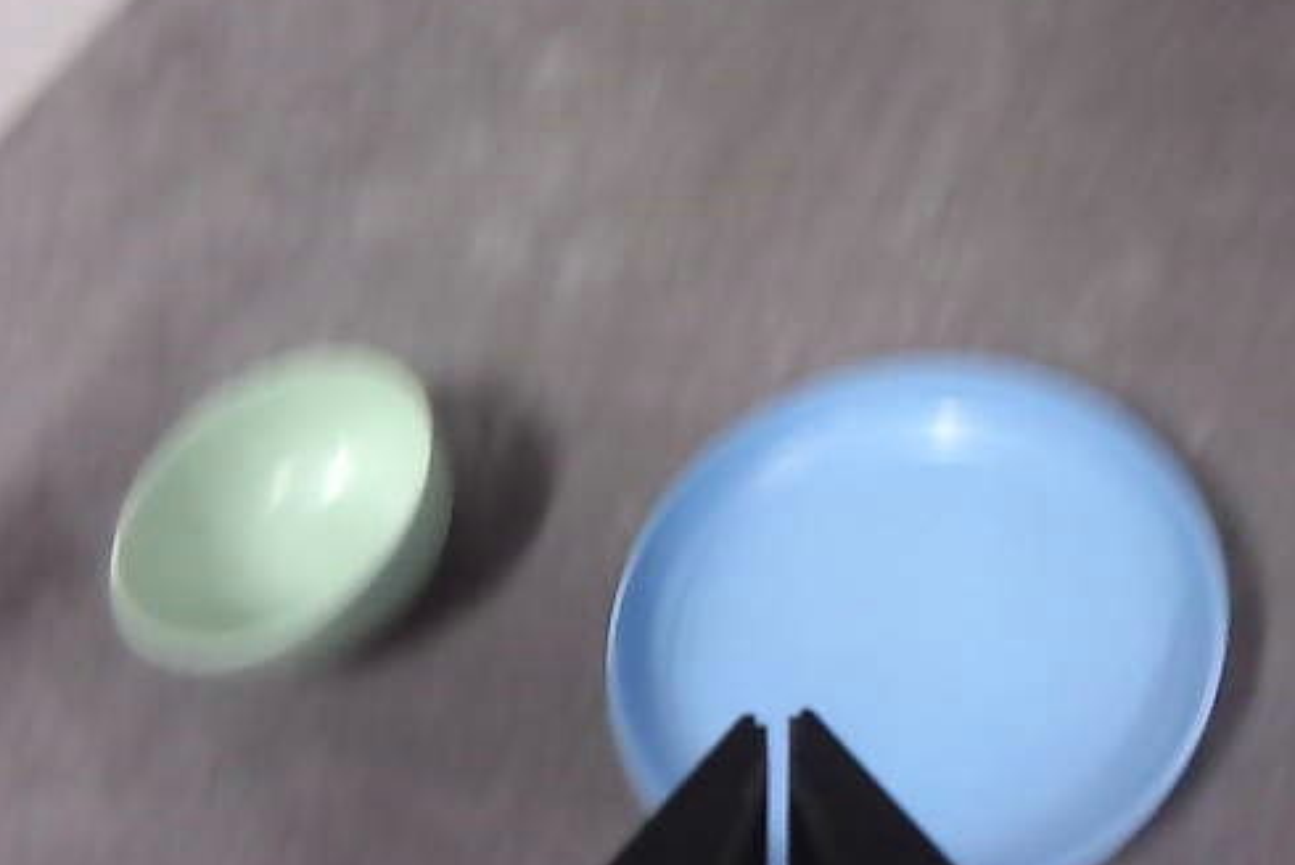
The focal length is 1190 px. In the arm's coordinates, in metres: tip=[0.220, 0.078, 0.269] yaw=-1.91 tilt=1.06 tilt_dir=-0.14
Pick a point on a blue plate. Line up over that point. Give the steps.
Blue plate: pixel (952, 556)
Spot straight below the gripper: below the picture
Offset right in the picture ≈ -0.018 m
Offset up in the picture ≈ 0.177 m
Picture right, in the arm's axes = (cos(yaw), sin(yaw)) = (cos(-1.91), sin(-1.91)) = (-0.333, -0.943)
Picture up, in the arm's axes = (-sin(yaw), cos(yaw)) = (0.943, -0.333)
Move = offset right × picture right + offset up × picture up = -0.018 × (-0.333, -0.943) + 0.177 × (0.943, -0.333) = (0.173, -0.042) m
Target = tip + move = (0.220, 0.078) + (0.173, -0.042) = (0.393, 0.036) m
Length of the move = √(0.173² + (-0.042)²) = 0.178 m
Lined up to begin with (within 0.02 m)? 0.178 ≥ 0.02, so no
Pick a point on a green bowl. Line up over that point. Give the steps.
Green bowl: pixel (284, 522)
Spot straight below the gripper: below the picture
Offset right in the picture ≈ -0.296 m
Offset up in the picture ≈ 0.238 m
Picture right, in the arm's axes = (cos(yaw), sin(yaw)) = (cos(-1.91), sin(-1.91)) = (-0.333, -0.943)
Picture up, in the arm's axes = (-sin(yaw), cos(yaw)) = (0.943, -0.333)
Move = offset right × picture right + offset up × picture up = -0.296 × (-0.333, -0.943) + 0.238 × (0.943, -0.333) = (0.323, 0.200) m
Target = tip + move = (0.220, 0.078) + (0.323, 0.200) = (0.543, 0.278) m
Length of the move = √(0.323² + 0.200²) = 0.380 m
Lined up to begin with (within 0.02 m)? 0.380 ≥ 0.02, so no
